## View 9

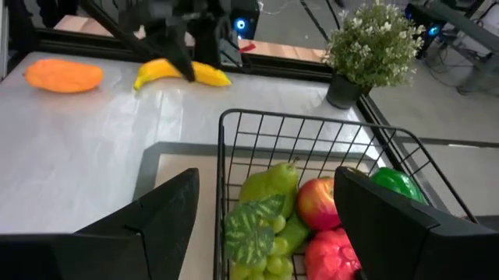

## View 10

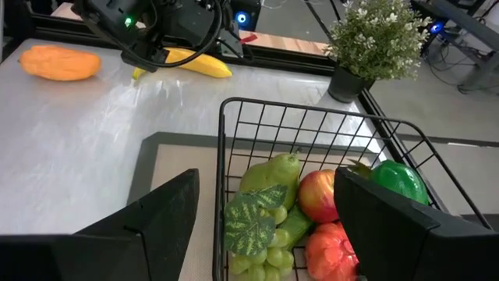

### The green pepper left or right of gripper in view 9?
right

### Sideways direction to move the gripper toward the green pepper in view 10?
right

